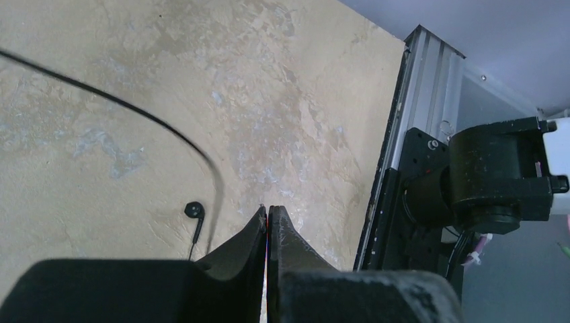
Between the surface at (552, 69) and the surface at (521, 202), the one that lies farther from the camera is the surface at (552, 69).
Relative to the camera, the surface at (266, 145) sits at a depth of 31.6 centimeters.
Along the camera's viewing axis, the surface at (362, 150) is 35.9 centimeters out.
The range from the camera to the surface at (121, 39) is 29.7 centimeters.
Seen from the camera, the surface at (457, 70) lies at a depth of 46.7 centimeters.
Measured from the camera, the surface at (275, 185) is 30.5 centimeters away.
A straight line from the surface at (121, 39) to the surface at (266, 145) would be 18.5 centimeters long.
